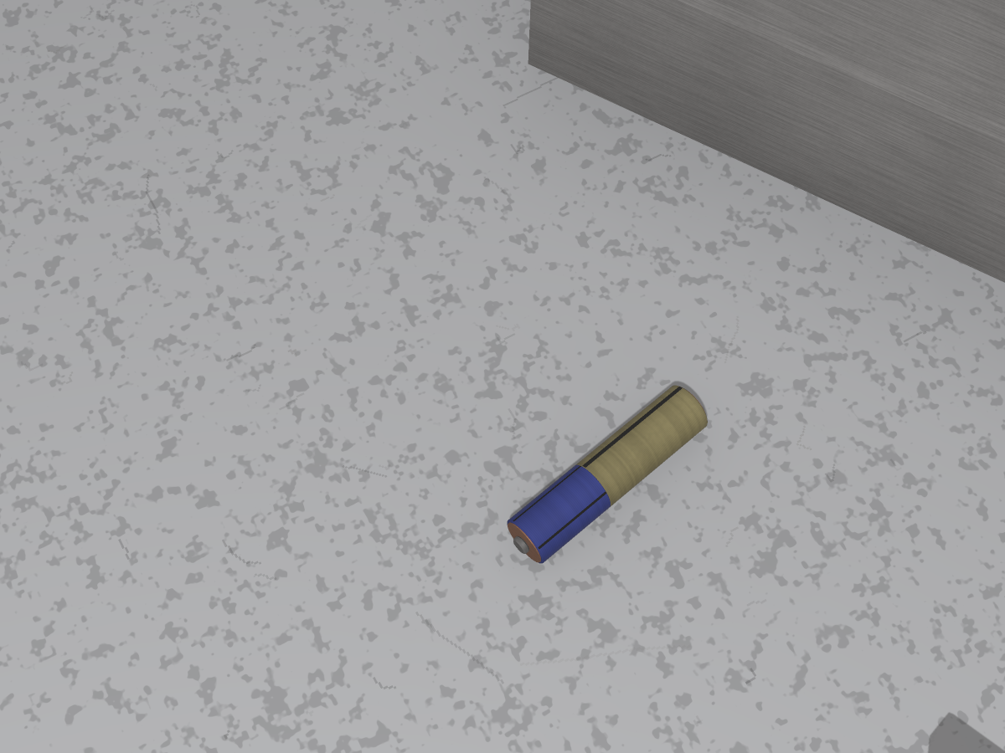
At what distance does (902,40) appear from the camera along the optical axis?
330 millimetres

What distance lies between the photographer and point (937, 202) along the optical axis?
0.29 meters

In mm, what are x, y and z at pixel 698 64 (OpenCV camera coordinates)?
(41, -65, 299)

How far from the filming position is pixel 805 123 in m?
0.30

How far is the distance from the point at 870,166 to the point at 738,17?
0.04 metres

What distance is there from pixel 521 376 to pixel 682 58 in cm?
7.4

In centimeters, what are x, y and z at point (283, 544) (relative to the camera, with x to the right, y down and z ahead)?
(-4.2, 3.2, 27.8)

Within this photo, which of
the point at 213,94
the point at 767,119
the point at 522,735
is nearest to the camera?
the point at 522,735

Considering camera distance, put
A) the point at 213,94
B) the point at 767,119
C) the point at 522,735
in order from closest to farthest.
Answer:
the point at 522,735 < the point at 767,119 < the point at 213,94

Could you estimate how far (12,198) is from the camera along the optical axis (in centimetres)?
31.2

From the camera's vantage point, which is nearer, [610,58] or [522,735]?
[522,735]

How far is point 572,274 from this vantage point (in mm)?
305

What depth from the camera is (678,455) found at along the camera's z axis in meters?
0.29

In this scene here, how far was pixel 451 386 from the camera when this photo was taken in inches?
11.54

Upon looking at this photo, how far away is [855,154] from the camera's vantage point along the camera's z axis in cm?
29.6

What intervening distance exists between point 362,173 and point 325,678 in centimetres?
11.2

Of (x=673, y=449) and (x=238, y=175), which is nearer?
(x=673, y=449)

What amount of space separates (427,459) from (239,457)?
0.123 feet

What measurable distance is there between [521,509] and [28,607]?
95 mm

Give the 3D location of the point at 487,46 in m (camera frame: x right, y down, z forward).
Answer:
(-0.004, -0.076, 0.332)

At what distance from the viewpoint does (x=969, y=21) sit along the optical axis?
0.33 metres

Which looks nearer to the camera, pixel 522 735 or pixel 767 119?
pixel 522 735

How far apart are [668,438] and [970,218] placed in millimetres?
79
